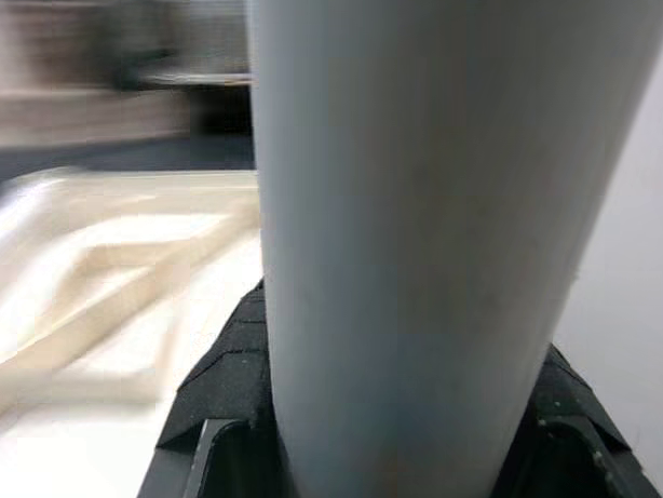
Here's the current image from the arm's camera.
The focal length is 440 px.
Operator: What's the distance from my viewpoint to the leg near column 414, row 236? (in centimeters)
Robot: Approximately 4.9 cm
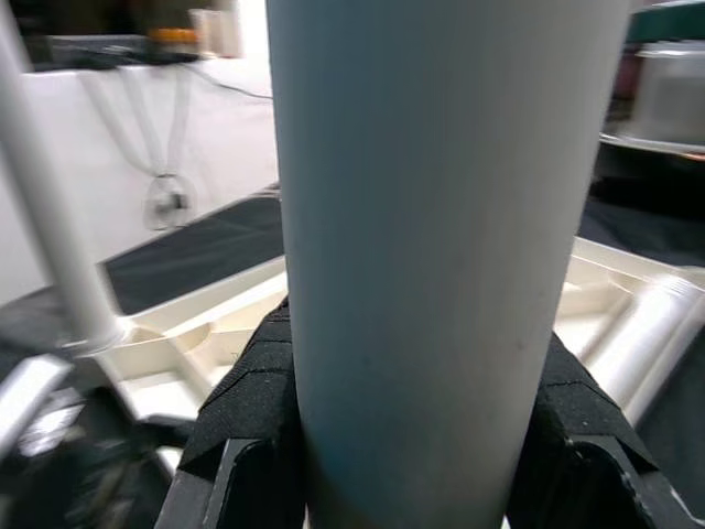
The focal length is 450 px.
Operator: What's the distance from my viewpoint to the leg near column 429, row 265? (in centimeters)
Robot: Approximately 5.1 cm
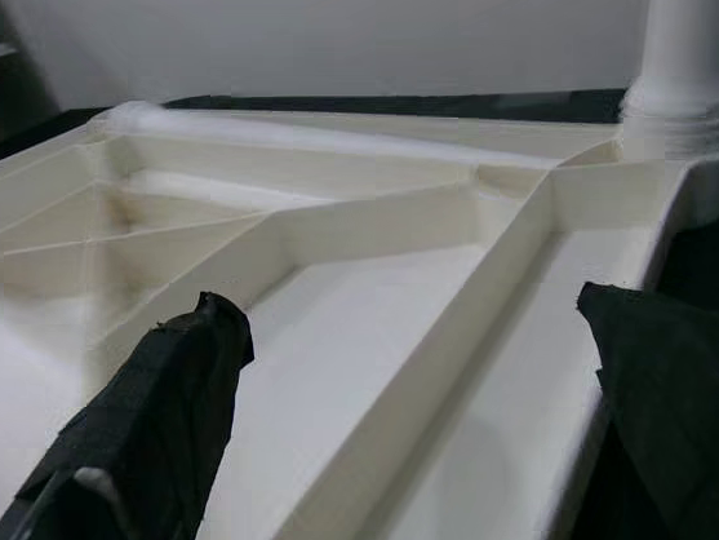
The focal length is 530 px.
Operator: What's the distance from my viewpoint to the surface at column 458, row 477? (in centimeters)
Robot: Approximately 16.6 cm
